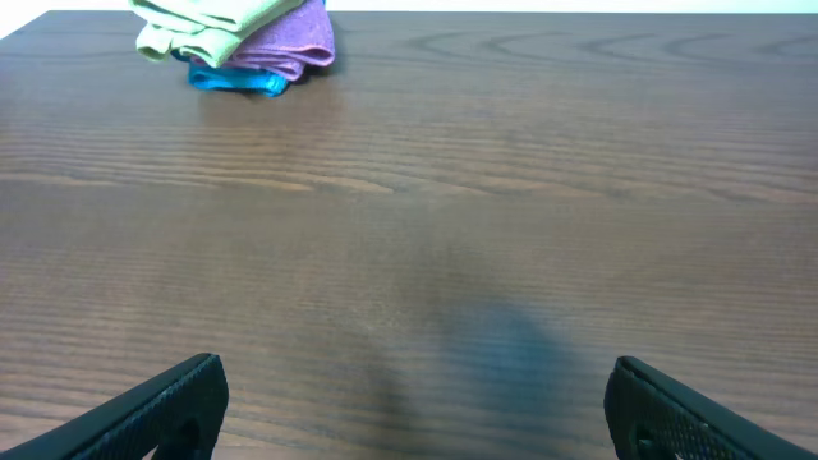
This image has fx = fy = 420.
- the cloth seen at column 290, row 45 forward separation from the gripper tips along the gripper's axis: 348 mm
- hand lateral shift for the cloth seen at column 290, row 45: left 113 mm
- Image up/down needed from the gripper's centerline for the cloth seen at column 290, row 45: up
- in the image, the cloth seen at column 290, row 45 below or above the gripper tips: above
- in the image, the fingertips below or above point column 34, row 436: above
